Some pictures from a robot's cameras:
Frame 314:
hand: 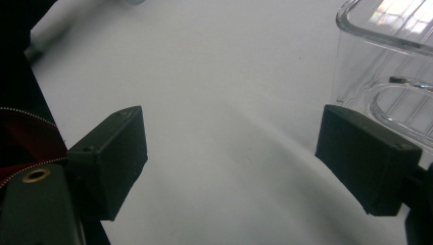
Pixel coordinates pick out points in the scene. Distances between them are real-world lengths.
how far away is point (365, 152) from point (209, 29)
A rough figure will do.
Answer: The segment joining point (209, 29) and point (365, 152) has a length of 19cm.
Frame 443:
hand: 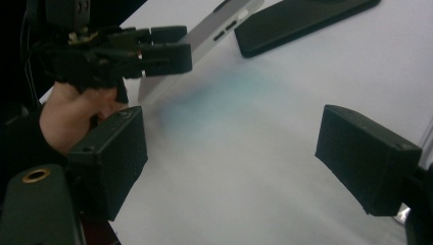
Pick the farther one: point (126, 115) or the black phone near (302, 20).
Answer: Of the pair point (126, 115) and the black phone near (302, 20), the one farther out is the black phone near (302, 20).
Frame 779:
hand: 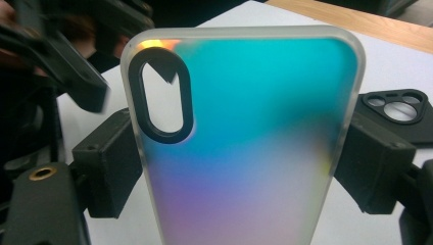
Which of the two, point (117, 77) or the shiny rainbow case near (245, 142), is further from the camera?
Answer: Of the pair point (117, 77) and the shiny rainbow case near (245, 142), the one farther out is point (117, 77).
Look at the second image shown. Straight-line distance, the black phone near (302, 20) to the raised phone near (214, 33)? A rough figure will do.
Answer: The distance from the black phone near (302, 20) to the raised phone near (214, 33) is 14cm.
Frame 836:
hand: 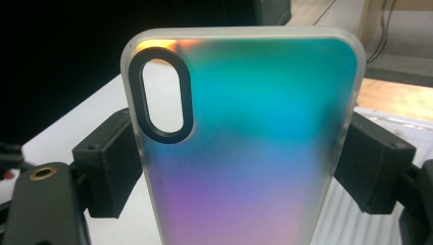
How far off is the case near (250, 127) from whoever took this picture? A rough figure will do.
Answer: Measured from the camera, the case near (250, 127) is 7cm away.
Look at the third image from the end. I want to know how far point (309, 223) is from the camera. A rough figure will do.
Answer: Point (309, 223) lies at roughly 16cm from the camera.
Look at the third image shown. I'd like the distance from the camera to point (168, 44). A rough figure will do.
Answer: Point (168, 44) has a depth from the camera of 6cm.
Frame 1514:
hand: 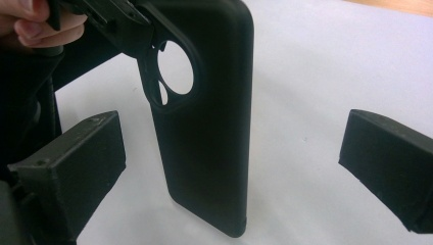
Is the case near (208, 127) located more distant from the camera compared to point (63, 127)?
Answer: No
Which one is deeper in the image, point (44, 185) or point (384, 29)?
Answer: Comparing how far point (384, 29) and point (44, 185) are from the camera, the farther is point (384, 29).
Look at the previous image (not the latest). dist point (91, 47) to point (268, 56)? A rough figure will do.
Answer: The distance from point (91, 47) to point (268, 56) is 121cm.
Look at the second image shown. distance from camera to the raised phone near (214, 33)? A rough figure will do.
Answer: Relative to the camera, the raised phone near (214, 33) sits at a depth of 19cm.
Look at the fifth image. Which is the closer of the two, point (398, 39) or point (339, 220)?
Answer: Of point (398, 39) and point (339, 220), the shallower in depth is point (339, 220).
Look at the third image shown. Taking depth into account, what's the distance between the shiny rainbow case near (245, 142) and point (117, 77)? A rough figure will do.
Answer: The 3D distance between the shiny rainbow case near (245, 142) and point (117, 77) comes to 44cm.
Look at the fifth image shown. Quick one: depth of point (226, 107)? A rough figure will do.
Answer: Point (226, 107) sits 11cm from the camera.
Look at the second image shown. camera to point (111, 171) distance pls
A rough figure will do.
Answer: Along the camera's viewing axis, point (111, 171) is 7cm out.
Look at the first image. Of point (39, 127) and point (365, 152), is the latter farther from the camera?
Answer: No
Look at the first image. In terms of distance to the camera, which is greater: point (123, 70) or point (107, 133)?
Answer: Between point (123, 70) and point (107, 133), the object deeper in the scene is point (123, 70).
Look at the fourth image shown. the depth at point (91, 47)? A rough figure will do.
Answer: The distance from the camera to point (91, 47) is 105cm.
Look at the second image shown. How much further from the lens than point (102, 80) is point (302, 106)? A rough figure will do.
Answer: The range offset of point (302, 106) beyond point (102, 80) is 4cm.
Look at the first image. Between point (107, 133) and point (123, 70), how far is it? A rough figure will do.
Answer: Measured point to point, point (123, 70) and point (107, 133) are 18cm apart.
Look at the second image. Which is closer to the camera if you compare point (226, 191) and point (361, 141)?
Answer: The nearer to the camera, of point (226, 191) and point (361, 141), is point (361, 141).
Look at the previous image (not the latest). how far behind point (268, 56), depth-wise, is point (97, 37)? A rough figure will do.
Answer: The depth gap between point (268, 56) and the farther point (97, 37) is 101cm.
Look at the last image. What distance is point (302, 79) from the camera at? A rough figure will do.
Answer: The z-distance from the camera to point (302, 79) is 28cm.
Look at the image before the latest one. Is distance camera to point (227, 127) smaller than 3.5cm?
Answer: No
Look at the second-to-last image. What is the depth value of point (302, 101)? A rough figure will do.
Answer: The photo places point (302, 101) at a depth of 7cm.
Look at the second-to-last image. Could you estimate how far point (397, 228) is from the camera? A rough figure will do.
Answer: The z-distance from the camera to point (397, 228) is 22cm.
